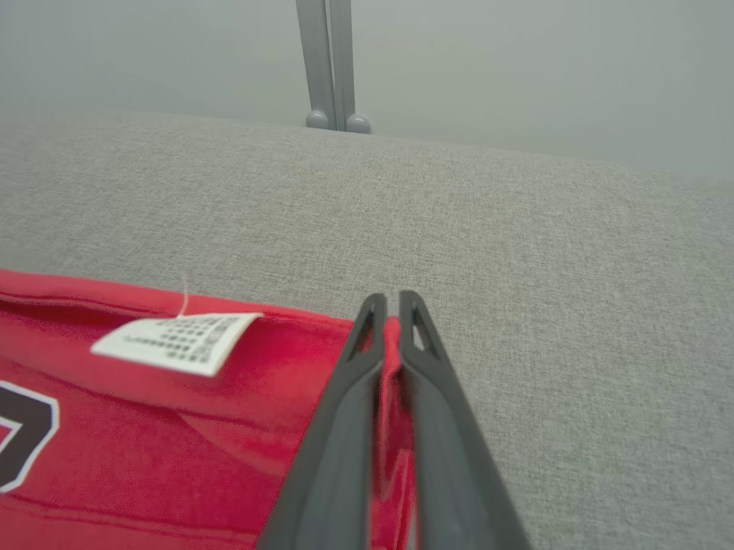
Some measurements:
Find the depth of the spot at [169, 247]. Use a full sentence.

The z-distance from the camera to the spot at [169, 247] is 8.7 inches.

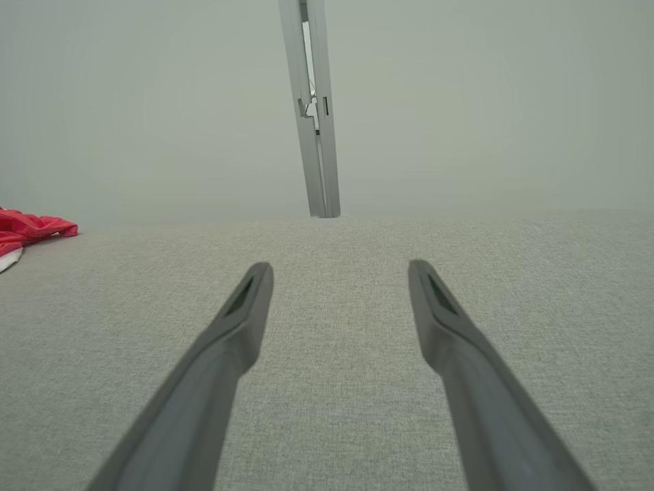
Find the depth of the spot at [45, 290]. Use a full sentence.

The z-distance from the camera to the spot at [45, 290] is 14.8 inches.

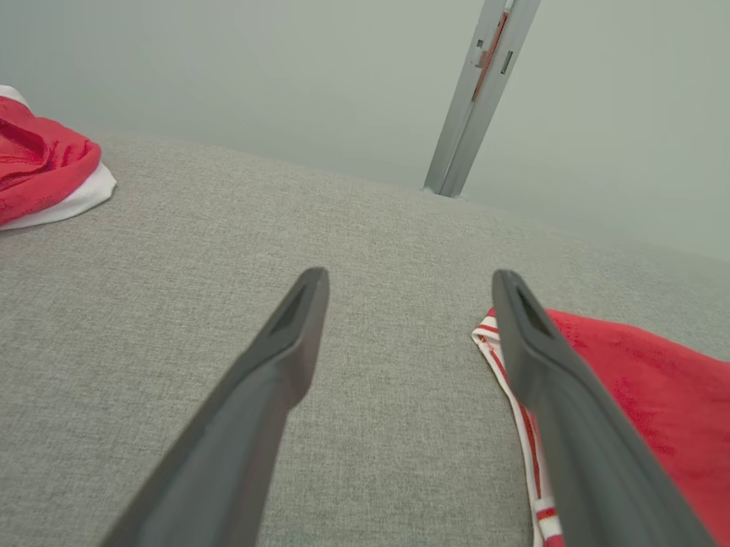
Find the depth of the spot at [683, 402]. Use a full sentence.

The z-distance from the camera to the spot at [683, 402] is 8.2 inches.

